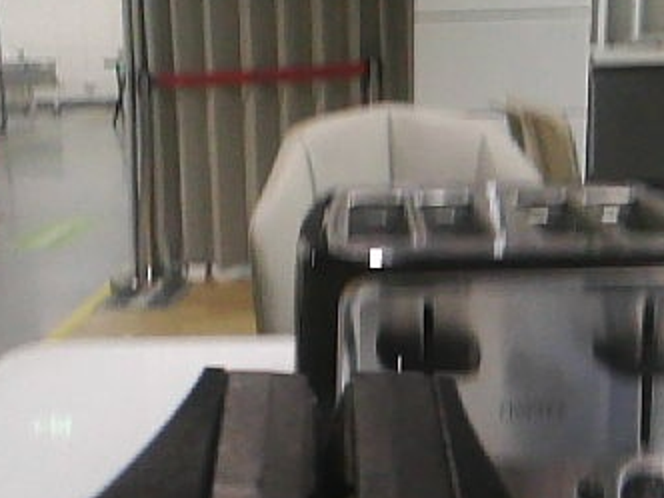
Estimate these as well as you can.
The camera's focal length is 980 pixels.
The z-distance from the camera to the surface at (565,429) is 53.0 centimetres.
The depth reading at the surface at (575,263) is 51.2 centimetres.
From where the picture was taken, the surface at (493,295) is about 51.6 centimetres away.
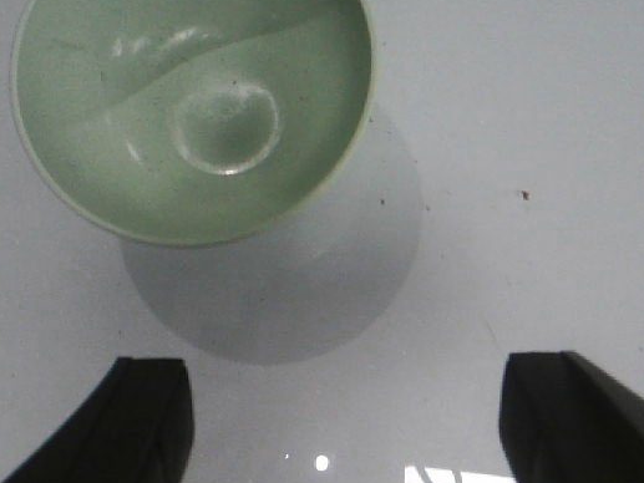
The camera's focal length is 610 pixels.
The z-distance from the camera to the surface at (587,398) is 9.3 centimetres.
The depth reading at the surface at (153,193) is 27.6 centimetres.
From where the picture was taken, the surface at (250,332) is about 27.2 centimetres away.
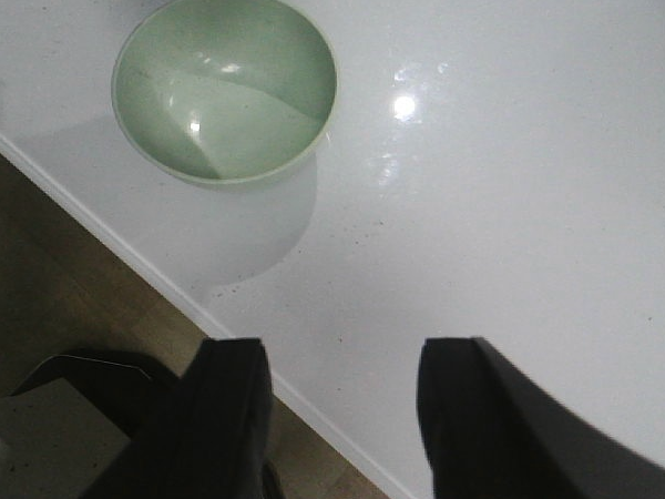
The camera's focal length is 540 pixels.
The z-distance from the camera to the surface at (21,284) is 121.0 centimetres.
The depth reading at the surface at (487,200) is 37.7 centimetres.
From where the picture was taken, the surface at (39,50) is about 39.4 centimetres away.
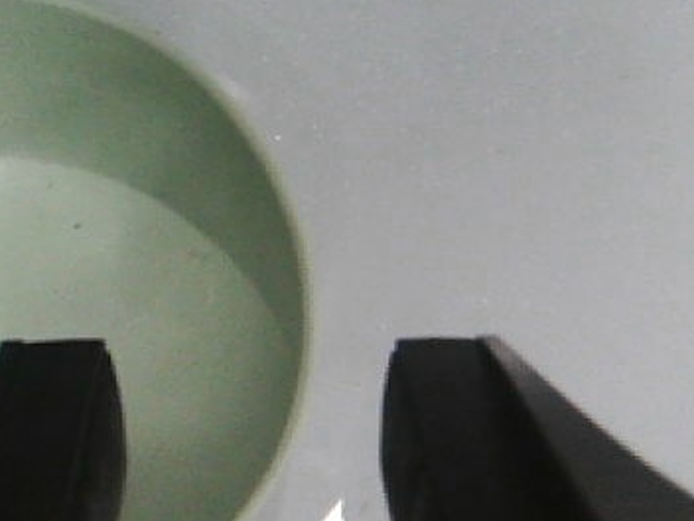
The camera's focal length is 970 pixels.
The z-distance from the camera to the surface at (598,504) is 8.4 centimetres.
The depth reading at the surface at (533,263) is 25.0 centimetres.
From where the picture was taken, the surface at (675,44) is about 24.4 centimetres away.
